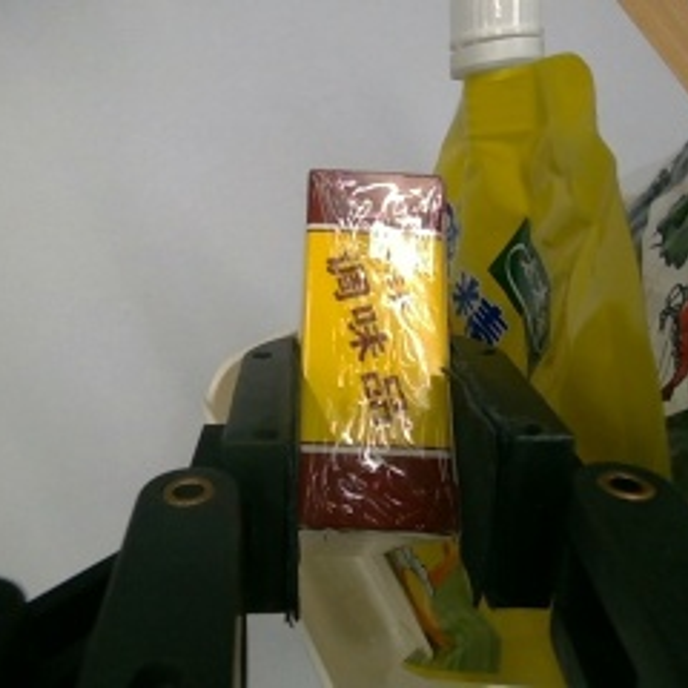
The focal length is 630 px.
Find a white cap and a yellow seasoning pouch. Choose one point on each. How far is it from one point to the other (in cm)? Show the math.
White cap: at (514, 30), depth ~ 13.1 cm
Yellow seasoning pouch: at (546, 273), depth ~ 13.0 cm
Offset in the image plane ~ 5.2 cm
Depth offset = 13.1 - 13.0 = 0.1 cm
Total distance = sqrt(offset in the image plane**2 + depth offset**2) = sqrt(5.2**2 + 0.1**2) = 5.2 cm
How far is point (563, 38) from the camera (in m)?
0.39
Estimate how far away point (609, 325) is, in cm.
10.3
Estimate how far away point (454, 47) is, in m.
0.14
